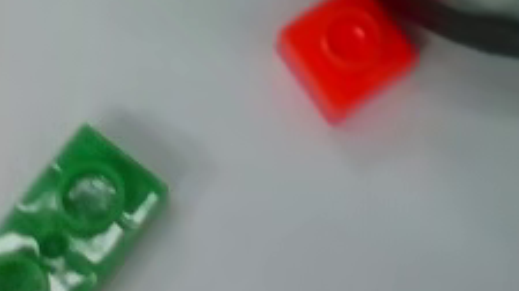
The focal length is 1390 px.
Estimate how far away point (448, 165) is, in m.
0.218
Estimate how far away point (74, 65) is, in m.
0.214
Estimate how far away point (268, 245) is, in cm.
20.9
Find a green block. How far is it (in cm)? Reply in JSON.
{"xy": [21, 289], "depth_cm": 19.6}
